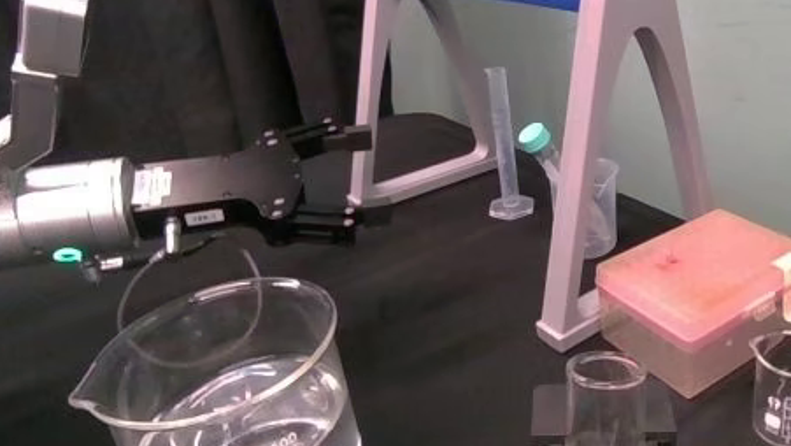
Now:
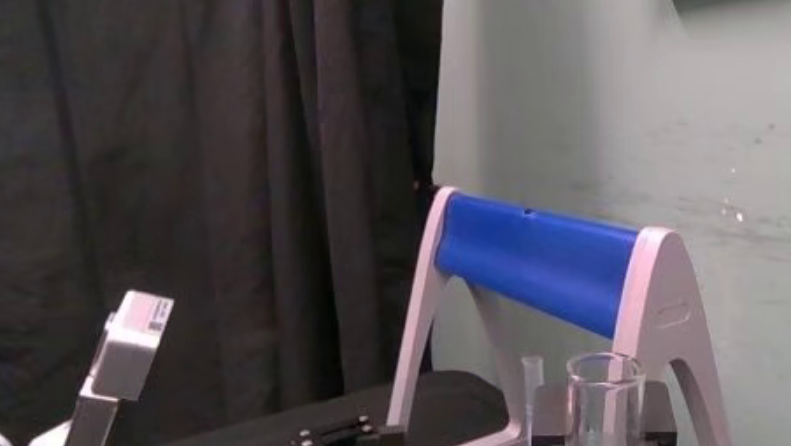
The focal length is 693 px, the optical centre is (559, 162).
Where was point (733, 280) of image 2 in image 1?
[695, 6]
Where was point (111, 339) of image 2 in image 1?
[30, 5]
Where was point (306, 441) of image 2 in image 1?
[271, 140]
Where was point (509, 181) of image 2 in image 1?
out of view
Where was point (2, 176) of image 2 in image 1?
out of view
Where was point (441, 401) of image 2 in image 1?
[405, 138]
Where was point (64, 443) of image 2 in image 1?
[10, 128]
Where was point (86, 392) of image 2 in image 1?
[19, 67]
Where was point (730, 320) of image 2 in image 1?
[690, 48]
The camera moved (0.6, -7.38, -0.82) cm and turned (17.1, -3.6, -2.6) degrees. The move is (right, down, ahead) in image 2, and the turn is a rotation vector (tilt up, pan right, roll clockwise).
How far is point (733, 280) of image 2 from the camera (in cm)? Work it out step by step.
Match in image 1: (695, 6)
Lens distortion: small
Corrected for the turn = (695, 6) rotated by (-17.1, 3.6, 2.6) degrees = (740, 222)
Shift in y = 222 - 280 = -58 px
Pixels from centre = 222 - 162 = 60 px
Depth = (focal length * move down - pixels from centre * move ahead) / shift = (693 * (-7.38) - 60 * (-0.82)) / (-58) = (-5114.34 - (-49.2)) / (-58) = -5065.14 / (-58) = 87.3 cm
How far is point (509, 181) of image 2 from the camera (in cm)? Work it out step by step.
Match in image 1: out of view, so can't triangulate
Estimated depth ~ 130.7 cm
